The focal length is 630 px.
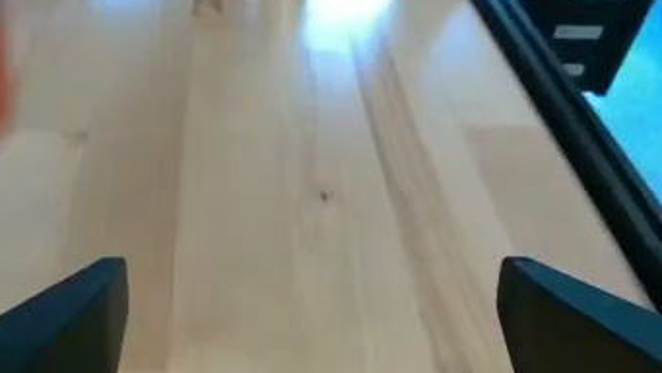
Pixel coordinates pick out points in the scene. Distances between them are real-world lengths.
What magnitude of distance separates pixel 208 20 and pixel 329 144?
135mm

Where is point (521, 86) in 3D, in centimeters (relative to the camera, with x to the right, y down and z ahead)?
(10.6, -5.7, 37.1)

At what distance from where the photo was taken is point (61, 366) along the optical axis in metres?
0.074

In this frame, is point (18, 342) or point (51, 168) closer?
point (18, 342)

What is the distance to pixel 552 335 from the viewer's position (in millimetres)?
94

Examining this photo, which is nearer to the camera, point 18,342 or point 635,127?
point 18,342

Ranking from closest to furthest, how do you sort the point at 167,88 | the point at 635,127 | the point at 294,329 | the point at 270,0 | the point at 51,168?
the point at 294,329, the point at 51,168, the point at 167,88, the point at 270,0, the point at 635,127

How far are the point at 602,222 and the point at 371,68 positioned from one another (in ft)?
0.475

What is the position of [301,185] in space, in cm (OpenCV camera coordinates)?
(-1.4, -0.1, 28.7)

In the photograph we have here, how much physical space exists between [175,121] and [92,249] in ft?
0.294

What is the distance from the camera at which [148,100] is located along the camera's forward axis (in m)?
0.319

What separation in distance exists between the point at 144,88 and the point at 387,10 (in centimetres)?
17.6

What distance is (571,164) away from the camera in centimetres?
32.8

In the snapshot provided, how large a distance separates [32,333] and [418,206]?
0.228m

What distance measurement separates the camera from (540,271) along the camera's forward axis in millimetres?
102

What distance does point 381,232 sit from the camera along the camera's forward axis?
0.273 m

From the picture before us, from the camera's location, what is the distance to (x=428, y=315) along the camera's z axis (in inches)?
9.65

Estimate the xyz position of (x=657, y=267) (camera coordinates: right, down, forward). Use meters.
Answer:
(0.130, 0.032, 0.272)

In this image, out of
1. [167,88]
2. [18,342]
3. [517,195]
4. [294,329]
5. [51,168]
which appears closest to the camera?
[18,342]

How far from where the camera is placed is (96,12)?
0.376 metres

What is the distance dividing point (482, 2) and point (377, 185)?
212 mm

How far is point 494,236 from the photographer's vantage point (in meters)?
0.280

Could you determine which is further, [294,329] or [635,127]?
[635,127]
